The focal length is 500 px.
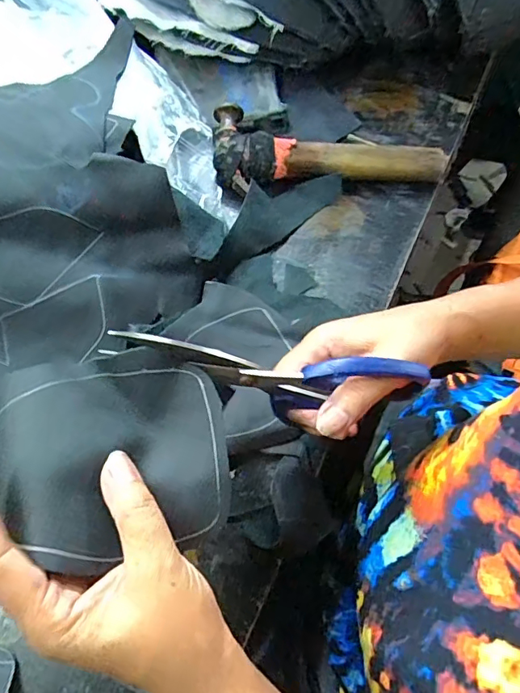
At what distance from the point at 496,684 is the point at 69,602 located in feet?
0.629

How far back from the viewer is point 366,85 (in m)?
0.535

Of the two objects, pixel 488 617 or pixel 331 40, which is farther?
pixel 331 40

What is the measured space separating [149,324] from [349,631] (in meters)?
0.291

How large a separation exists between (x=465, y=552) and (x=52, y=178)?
0.365m

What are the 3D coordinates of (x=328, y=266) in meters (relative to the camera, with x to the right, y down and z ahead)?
(0.063, -0.074, 0.457)

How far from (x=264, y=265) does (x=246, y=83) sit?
20.6 centimetres

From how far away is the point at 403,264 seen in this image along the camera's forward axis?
0.456 meters

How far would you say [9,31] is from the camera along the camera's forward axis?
0.445 metres

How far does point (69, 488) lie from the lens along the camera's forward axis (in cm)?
24.2

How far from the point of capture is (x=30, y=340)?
1.275 ft

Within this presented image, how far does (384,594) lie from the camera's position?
1.124 ft

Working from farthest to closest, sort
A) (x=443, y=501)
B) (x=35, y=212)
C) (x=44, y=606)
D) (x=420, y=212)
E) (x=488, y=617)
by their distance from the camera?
1. (x=420, y=212)
2. (x=35, y=212)
3. (x=443, y=501)
4. (x=488, y=617)
5. (x=44, y=606)

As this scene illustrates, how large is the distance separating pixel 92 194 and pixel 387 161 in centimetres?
27.7

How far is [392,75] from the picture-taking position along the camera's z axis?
0.545m

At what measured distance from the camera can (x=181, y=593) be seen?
22.9 centimetres

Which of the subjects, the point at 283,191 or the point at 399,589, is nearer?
the point at 399,589

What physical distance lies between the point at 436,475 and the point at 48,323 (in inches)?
12.02

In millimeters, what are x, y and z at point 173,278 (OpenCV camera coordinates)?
(-70, -55, 404)

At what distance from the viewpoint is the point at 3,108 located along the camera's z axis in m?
0.391

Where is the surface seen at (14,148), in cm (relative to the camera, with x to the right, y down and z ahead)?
(-17.8, -14.3, 35.9)

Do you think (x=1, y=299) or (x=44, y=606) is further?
(x=1, y=299)

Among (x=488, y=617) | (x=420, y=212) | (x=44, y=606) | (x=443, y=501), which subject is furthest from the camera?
(x=420, y=212)
